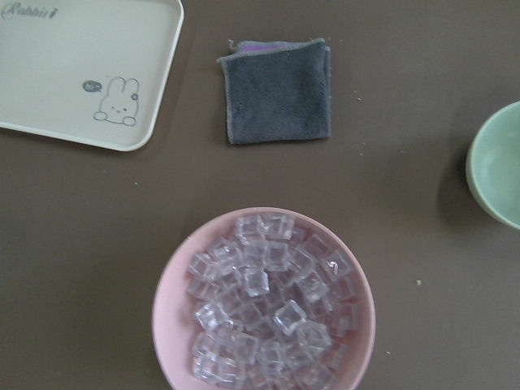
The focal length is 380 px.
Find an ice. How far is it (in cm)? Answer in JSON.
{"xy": [255, 276], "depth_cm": 37.1}
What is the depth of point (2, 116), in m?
0.51
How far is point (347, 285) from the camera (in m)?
0.35
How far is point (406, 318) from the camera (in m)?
0.41
